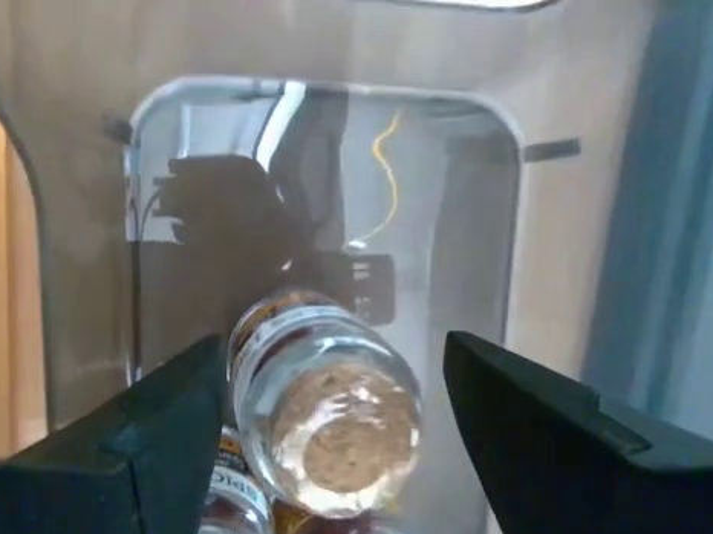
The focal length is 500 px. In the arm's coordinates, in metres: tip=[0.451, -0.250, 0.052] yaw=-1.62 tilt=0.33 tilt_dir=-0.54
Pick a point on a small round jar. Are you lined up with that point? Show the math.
Small round jar: at (323, 412)
Where the gripper would land: (334, 360)
Error right in the image ≈ -0.005 m
Error up in the image ≈ -0.007 m
Image right, in the arm's axes = (cos(yaw), sin(yaw)) = (cos(-1.62), sin(-1.62)) = (-0.049, -0.999)
Image up, in the arm's axes = (-sin(yaw), cos(yaw)) = (0.999, -0.049)
Move = error right · image right + error up · image up = -0.005 · (-0.049, -0.999) + (-0.007) · (0.999, -0.049) = (-0.007, 0.005) m
New position = tip + move = (0.451, -0.250) + (-0.007, 0.005) = (0.444, -0.245) m
Distance to move = √((-0.007)² + 0.005²) = 0.009 m
Lined up (within 0.02 m)? 0.009 < 0.02, so yes
